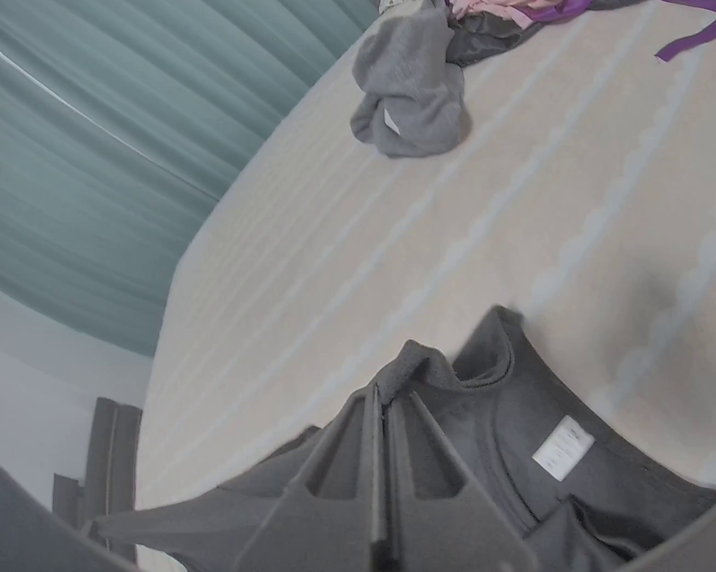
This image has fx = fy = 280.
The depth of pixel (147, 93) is 982mm.
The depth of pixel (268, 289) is 449mm.
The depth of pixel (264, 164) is 865mm.
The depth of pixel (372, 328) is 264mm.
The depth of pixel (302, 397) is 295mm.
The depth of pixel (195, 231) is 1551mm.
